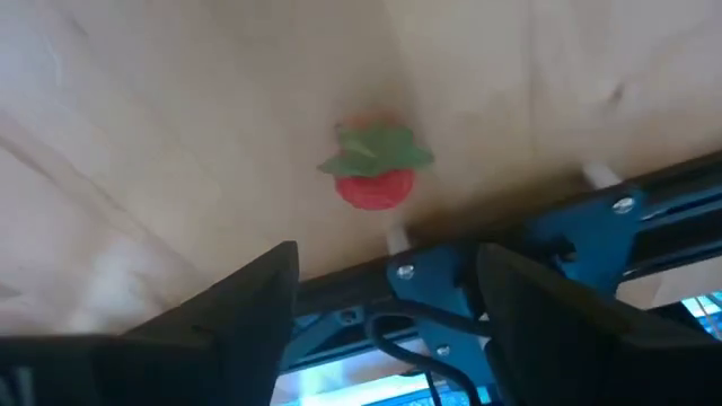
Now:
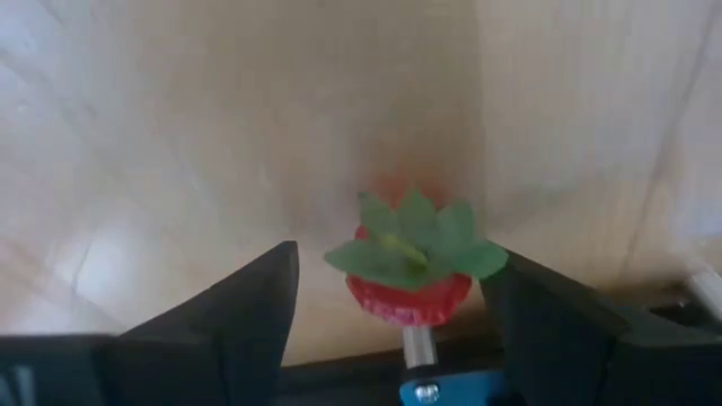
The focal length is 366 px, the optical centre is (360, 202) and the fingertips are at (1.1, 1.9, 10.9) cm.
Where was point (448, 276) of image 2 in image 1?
[397, 169]
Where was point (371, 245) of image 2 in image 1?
[348, 157]
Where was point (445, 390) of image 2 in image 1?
[418, 267]
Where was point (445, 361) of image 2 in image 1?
[417, 247]
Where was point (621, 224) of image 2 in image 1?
[521, 133]
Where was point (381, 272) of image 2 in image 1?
[354, 169]
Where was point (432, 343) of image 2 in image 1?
[406, 235]
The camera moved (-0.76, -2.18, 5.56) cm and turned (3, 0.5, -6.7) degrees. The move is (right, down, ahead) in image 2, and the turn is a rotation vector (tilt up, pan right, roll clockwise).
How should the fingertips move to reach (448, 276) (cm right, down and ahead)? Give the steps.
Same point in image 1: (397, 169)
Lens distortion: small
With the camera's turn undone = (397, 169) rotated by (-3, -0.5, 6.7) degrees = (396, 193)
Shift in y = 193 - 276 = -83 px
Pixels from centre = 193 - 202 = -9 px
Depth = (focal length * move down - pixels from centre * move ahead) / shift = (366 * (-2.18) - (-9) * 5.56) / (-83) = (-797.88 - (-50.04)) / (-83) = -747.84 / (-83) = 9.0 cm
Right of the camera = (x - centre x) * depth / focal length = (448 - 360) * 9.0 / 366 = 2.2 cm
Down from the camera = (y - centre y) * depth / focal length = (276 - 202) * 9.0 / 366 = 1.8 cm
Offset = (right, down, depth) - fingertips = (2.2, 1.8, 9.0) - (1.1, 1.9, 10.9) = (1.1, -0.1, -1.9) cm
Would closing now pinch that exact spot? yes
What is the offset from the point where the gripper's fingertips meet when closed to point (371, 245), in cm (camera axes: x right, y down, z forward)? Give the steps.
Same point in image 1: (348, 157)
Lens distortion: small
With the camera's turn undone = (348, 157) rotated by (-3, -0.5, 6.7) degrees = (349, 175)
Shift in y = 175 - 245 = -70 px
Pixels from centre = 175 - 202 = -27 px
Depth = (focal length * move down - pixels from centre * move ahead) / shift = (366 * (-2.18) - (-27) * 5.56) / (-70) = (-797.88 - (-150.12)) / (-70) = -647.76 / (-70) = 9.3 cm
Right of the camera = (x - centre x) * depth / focal length = (371 - 360) * 9.3 / 366 = 0.3 cm
Down from the camera = (y - centre y) * depth / focal length = (245 - 202) * 9.3 / 366 = 1.1 cm
Offset = (right, down, depth) - fingertips = (0.3, 1.1, 9.3) - (1.1, 1.9, 10.9) = (-0.8, -0.8, -1.6) cm
Would closing now pinch that exact spot? maybe
